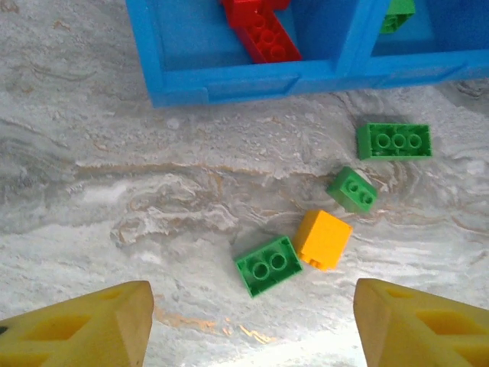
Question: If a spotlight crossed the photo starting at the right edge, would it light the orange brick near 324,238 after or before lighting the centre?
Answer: Before

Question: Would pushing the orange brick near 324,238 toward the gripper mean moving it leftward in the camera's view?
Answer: Yes

